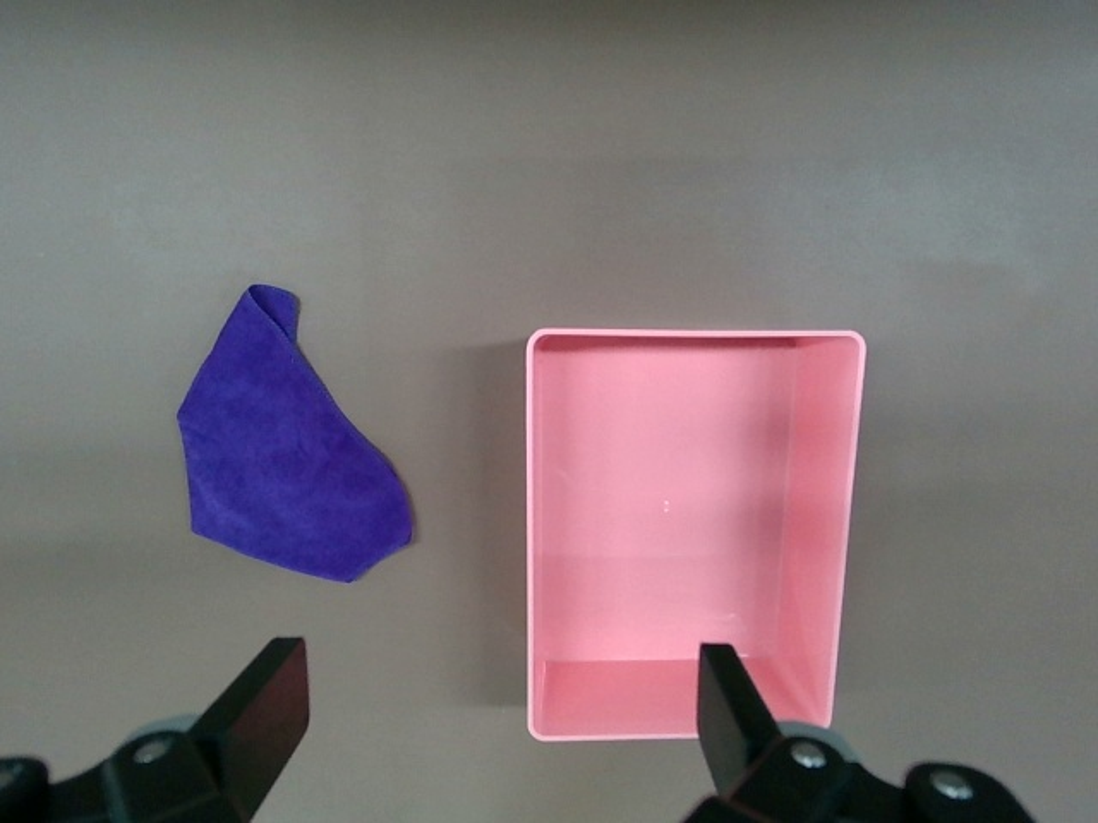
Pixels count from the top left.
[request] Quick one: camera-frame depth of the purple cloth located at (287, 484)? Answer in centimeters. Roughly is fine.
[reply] 57 centimeters
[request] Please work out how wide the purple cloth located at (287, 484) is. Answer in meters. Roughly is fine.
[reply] 0.15 meters
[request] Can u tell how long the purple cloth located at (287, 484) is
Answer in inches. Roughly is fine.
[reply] 9 inches
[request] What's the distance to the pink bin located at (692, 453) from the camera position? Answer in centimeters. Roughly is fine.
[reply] 58 centimeters
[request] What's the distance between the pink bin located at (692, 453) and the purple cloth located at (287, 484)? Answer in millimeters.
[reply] 352 millimeters
